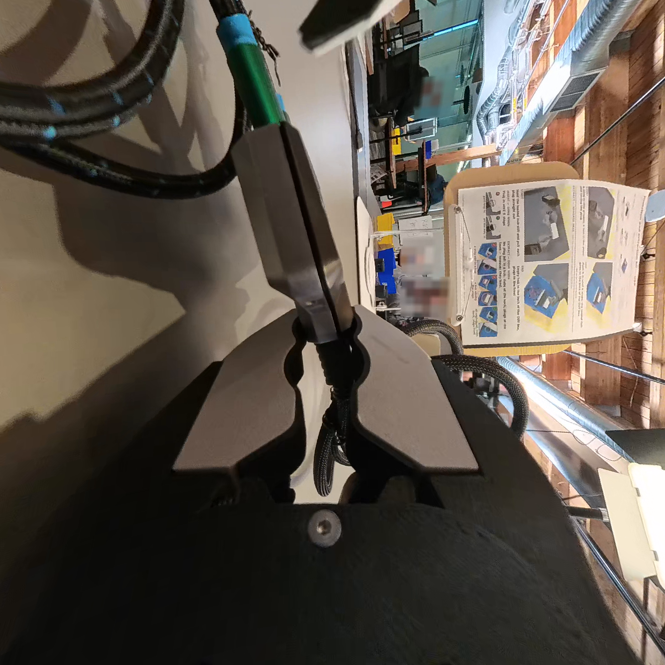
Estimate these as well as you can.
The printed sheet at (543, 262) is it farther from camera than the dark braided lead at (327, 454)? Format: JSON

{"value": true}

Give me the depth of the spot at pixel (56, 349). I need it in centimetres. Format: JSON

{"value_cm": 7.3}

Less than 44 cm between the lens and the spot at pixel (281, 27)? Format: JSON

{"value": true}

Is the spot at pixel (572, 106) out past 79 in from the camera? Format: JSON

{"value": true}

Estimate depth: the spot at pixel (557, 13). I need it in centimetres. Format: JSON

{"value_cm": 417.6}

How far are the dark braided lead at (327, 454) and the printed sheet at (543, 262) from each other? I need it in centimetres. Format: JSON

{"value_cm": 55.8}

